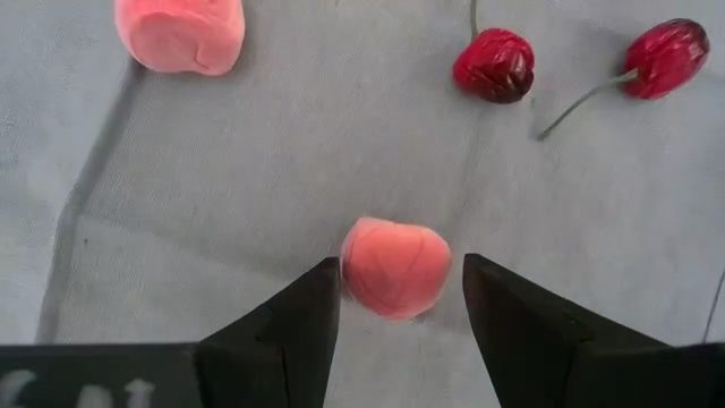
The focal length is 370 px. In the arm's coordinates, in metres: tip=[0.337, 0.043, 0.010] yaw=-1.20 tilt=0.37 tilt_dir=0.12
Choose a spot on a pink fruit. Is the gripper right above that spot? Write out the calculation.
Pink fruit: pixel (394, 266)
Where the gripper would land: (400, 272)
Offset right in the image ~ -0.002 m
Offset up in the image ~ 0.002 m
Image right, in the arm's axes = (cos(yaw), sin(yaw)) = (cos(-1.20), sin(-1.20)) = (0.362, -0.932)
Image up, in the arm's axes = (-sin(yaw), cos(yaw)) = (0.932, 0.362)
Move = offset right * image right + offset up * image up = -0.002 * (0.362, -0.932) + 0.002 * (0.932, 0.362) = (0.001, 0.003) m
New position = tip + move = (0.337, 0.043) + (0.001, 0.003) = (0.338, 0.046) m
Distance to move = sqrt(0.001**2 + 0.003**2) = 0.003 m
Lined up (within 0.02 m)? 0.003 < 0.02, so yes
